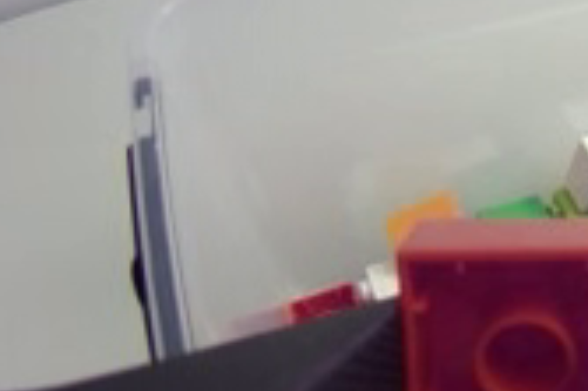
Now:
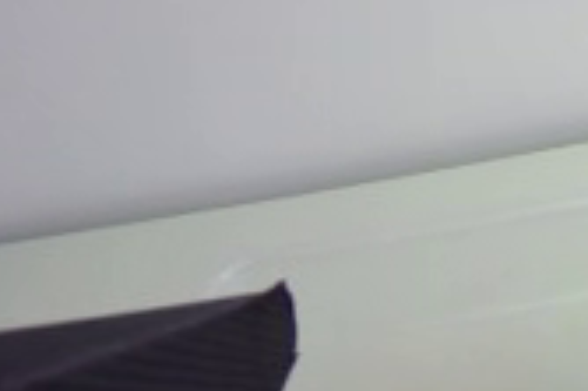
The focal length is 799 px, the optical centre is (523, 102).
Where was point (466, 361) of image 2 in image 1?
[405, 93]
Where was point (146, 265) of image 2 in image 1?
[79, 42]
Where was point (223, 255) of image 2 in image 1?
[156, 23]
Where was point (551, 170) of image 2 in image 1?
out of view
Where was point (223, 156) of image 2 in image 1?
out of view
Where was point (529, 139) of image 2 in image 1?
out of view
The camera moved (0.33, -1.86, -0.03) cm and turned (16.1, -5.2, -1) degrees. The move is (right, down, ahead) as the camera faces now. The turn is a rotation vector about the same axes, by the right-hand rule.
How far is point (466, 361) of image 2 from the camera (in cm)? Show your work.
Match in image 1: (405, 93)
Lens distortion: too large to triangulate
Depth ≈ 29.8 cm
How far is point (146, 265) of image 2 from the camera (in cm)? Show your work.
Match in image 1: (79, 42)
Lens distortion: too large to triangulate
Depth ≈ 48.6 cm
